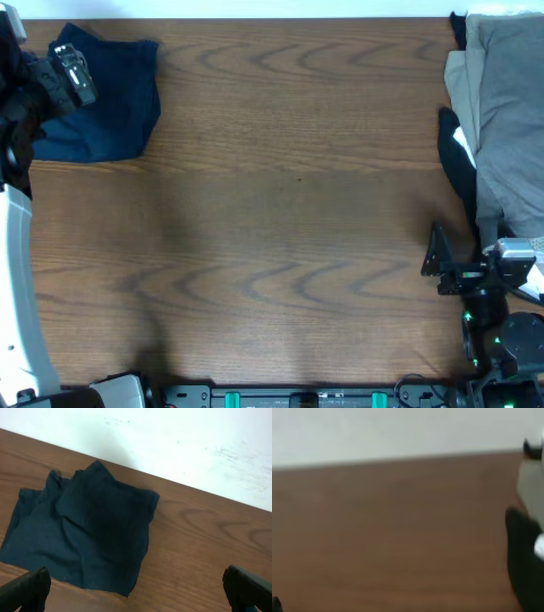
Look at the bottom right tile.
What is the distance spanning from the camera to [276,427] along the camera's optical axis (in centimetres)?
64.5

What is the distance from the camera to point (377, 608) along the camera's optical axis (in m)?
0.344

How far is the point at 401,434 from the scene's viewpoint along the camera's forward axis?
610 millimetres

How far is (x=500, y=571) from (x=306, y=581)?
0.208 m

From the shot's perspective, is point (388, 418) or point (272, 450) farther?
point (272, 450)

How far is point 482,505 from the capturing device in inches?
18.14

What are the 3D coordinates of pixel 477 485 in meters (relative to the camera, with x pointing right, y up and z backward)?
(0.103, 0.037, -0.508)

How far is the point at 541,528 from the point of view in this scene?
36.7cm

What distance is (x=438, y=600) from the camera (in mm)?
336

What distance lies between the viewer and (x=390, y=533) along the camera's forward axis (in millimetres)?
443

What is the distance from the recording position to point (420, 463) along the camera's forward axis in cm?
60.3

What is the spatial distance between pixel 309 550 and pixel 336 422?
0.265 meters

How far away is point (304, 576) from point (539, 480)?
0.303m

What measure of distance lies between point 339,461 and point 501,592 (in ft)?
1.404

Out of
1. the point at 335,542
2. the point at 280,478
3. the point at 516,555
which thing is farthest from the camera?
the point at 280,478

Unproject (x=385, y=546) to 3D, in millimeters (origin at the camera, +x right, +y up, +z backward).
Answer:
(-24, -43, -423)

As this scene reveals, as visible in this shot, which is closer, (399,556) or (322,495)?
(399,556)

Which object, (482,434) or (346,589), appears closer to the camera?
(346,589)

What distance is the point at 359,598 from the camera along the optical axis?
14.17 inches

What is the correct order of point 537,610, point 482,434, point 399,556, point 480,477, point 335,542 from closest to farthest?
1. point 537,610
2. point 399,556
3. point 335,542
4. point 480,477
5. point 482,434

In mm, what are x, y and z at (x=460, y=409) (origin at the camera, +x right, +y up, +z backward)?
(87, 166, -568)

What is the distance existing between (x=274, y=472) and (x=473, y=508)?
402 millimetres

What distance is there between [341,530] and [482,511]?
18.5 centimetres
